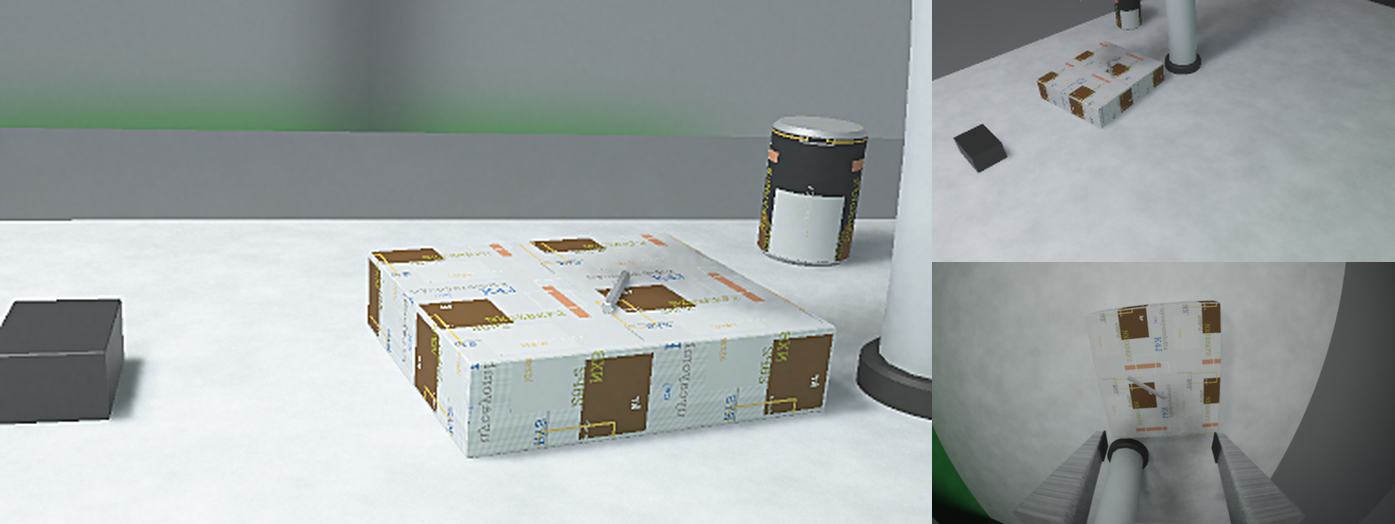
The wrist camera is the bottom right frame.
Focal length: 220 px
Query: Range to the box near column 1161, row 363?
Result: 12.2 inches
